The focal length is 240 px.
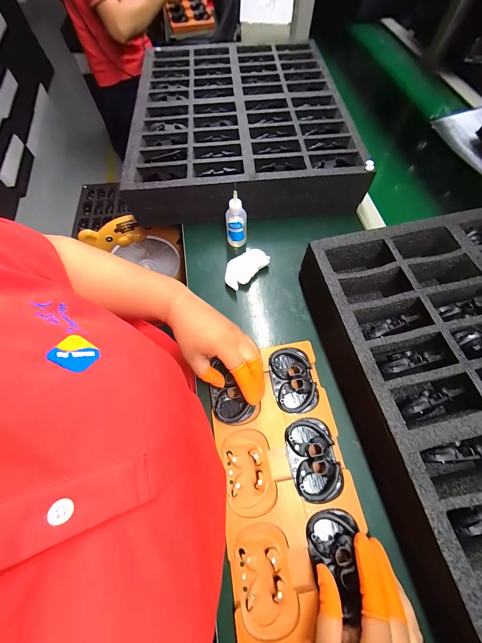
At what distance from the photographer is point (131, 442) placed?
6.59 inches

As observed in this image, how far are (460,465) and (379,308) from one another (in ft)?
0.671

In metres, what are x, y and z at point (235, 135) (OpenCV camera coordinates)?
(-0.010, -0.362, 0.470)

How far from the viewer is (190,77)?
553 mm

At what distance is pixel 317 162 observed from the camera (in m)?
0.441

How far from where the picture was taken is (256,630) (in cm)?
24.1

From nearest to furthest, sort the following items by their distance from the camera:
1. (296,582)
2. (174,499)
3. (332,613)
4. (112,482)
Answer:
(112,482) < (174,499) < (332,613) < (296,582)

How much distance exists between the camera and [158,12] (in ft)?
2.546

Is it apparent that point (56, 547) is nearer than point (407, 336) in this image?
Yes

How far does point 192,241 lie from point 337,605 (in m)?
0.518

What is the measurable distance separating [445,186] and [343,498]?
116.0 centimetres

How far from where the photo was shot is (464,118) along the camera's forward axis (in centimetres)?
60.0

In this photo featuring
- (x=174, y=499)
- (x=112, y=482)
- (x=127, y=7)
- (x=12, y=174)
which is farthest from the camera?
(x=12, y=174)

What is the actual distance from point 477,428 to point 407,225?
0.279 m

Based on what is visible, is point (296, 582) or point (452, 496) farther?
point (296, 582)

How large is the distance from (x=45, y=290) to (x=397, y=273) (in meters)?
0.410

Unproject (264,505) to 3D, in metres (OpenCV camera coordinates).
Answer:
(0.028, 0.214, 0.282)

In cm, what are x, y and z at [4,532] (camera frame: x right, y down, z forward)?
(-11.4, 10.2, 11.6)

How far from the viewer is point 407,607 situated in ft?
0.728

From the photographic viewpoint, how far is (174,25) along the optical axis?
893mm

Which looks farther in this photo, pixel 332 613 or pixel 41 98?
pixel 41 98

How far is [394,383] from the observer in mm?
268

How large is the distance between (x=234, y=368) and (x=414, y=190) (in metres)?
1.142
